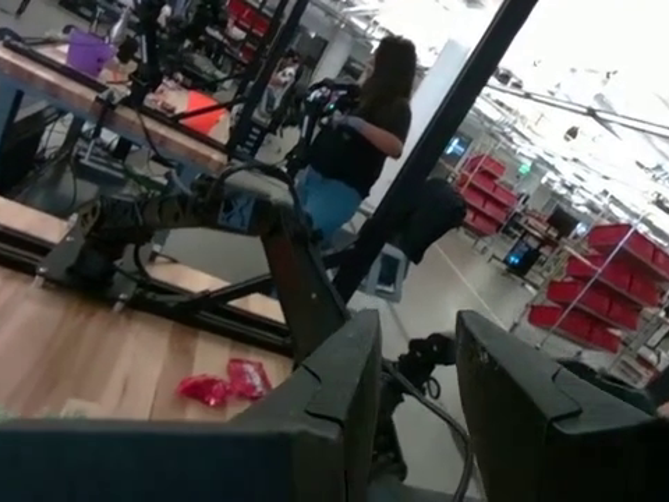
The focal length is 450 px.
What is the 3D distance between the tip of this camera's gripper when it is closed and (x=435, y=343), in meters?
0.816

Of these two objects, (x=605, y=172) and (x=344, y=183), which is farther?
(x=605, y=172)

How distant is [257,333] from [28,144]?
1.804 m

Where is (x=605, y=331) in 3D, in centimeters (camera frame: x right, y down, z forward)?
(272.3, 80.6, 425.4)

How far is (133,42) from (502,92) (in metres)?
4.101

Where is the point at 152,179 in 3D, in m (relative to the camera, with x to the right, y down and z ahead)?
(-1.014, -0.404, 2.657)

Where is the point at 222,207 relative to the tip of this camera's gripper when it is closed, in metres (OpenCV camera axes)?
(-0.136, -0.065, 0.376)

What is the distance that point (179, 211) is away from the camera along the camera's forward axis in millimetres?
573

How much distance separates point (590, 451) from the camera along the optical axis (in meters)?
0.048

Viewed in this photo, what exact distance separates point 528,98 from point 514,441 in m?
5.573

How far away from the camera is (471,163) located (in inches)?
209.30

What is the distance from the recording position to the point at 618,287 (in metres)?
3.951

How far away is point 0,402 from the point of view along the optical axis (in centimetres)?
50.2

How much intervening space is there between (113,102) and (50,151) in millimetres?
1076

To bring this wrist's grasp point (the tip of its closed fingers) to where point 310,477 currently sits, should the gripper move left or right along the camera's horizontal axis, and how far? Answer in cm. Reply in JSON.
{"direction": "left", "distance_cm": 2.4}

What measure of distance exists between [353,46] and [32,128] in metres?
4.067

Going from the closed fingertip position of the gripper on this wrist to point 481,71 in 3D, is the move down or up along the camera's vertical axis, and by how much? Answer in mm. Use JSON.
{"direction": "up", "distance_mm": 284}

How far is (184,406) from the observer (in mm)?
613

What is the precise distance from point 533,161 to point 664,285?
1907 mm

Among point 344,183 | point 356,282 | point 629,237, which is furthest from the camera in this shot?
point 629,237

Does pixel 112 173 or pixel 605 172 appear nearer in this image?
pixel 112 173

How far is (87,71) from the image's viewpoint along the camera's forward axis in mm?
1788

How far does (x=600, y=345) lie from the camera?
4.299 m

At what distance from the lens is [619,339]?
4262mm

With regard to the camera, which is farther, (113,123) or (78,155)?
(78,155)

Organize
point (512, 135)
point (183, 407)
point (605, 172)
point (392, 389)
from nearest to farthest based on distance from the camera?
point (183, 407)
point (392, 389)
point (605, 172)
point (512, 135)

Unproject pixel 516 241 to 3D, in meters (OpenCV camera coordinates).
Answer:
(2.190, -0.109, 5.232)
